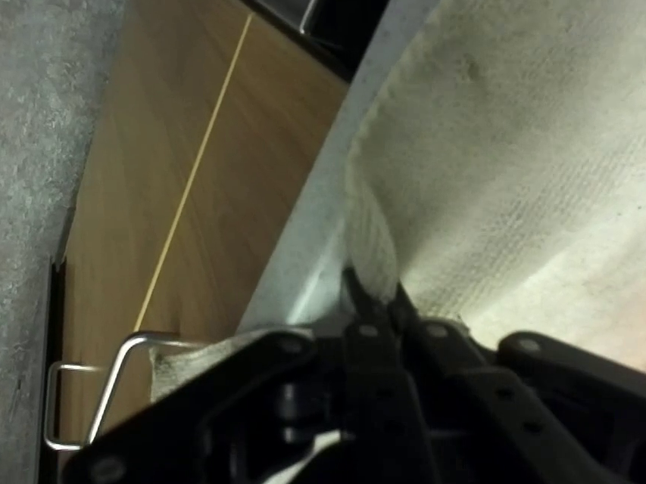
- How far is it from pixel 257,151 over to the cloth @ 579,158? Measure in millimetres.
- 147 mm
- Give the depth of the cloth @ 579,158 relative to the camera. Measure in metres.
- 0.178 m
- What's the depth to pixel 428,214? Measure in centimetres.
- 17.2 cm
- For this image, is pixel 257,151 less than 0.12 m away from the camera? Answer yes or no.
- no
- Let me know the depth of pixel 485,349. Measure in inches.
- 5.3 in
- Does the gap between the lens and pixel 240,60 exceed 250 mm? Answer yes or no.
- yes
